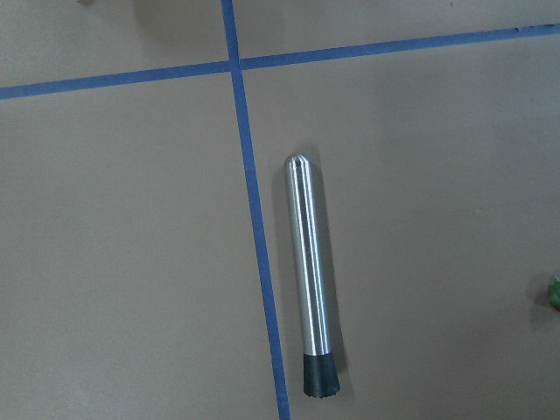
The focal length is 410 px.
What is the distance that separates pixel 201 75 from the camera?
1.185 ft

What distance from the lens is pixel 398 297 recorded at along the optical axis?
37.5cm

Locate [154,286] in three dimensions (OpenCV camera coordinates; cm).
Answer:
(-11.2, 6.6, 36.1)

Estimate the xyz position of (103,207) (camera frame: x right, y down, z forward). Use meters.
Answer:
(-0.155, -0.004, 0.358)

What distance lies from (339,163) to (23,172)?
27.8 cm

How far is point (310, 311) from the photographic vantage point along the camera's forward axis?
355mm

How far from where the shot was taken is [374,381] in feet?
1.228

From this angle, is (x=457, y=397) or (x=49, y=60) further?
(x=457, y=397)

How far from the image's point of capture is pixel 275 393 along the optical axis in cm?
36.9

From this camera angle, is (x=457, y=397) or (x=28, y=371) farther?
(x=457, y=397)

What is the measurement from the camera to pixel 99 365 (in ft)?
1.179

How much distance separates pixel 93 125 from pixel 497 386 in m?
0.440

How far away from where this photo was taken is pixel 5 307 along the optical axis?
1.160ft

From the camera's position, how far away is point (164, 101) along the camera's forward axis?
14.16 inches

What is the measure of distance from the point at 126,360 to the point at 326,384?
0.583 ft

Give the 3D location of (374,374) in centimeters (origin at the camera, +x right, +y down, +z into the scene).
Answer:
(8.7, 14.9, 37.4)

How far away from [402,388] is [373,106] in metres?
0.262

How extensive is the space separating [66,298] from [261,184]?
198 mm

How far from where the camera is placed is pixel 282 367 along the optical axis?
0.369 meters

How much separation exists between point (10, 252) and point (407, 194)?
0.356m
